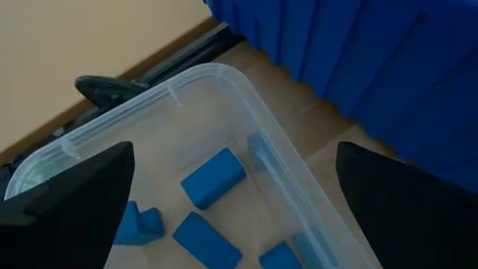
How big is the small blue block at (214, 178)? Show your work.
True size ≈ 6.0 cm
Endpoints: (189, 198), (238, 161)
Size in pixels = √((238 − 189)² + (198 − 161)²) = 61 px
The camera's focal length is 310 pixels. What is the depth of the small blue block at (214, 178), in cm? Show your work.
Depth = focal length × true size / size in pixels = 310 × 6.0 / 61 = 30.5 cm
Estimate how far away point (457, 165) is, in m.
0.22
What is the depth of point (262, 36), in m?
0.32
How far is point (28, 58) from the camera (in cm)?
48.0
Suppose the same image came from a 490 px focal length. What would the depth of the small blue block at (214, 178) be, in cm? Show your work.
Depth = focal length × true size / size in pixels = 490 × 6.0 / 61 = 48.2 cm
